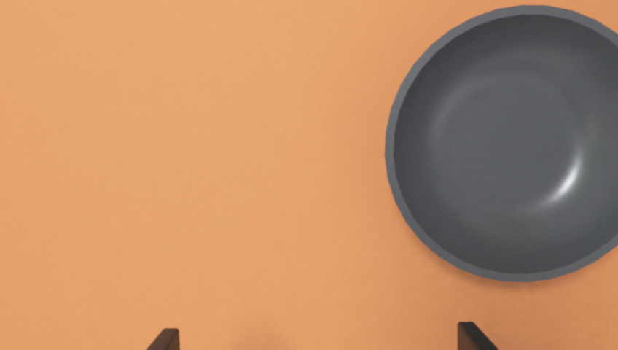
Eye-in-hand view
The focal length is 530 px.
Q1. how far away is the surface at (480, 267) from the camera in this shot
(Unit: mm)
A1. 184

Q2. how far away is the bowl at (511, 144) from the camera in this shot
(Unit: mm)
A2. 198

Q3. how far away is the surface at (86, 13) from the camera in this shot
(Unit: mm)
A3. 204

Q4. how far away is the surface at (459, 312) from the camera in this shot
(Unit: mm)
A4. 211

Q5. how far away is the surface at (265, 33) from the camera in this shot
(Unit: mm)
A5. 202

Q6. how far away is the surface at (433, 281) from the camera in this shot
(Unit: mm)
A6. 210

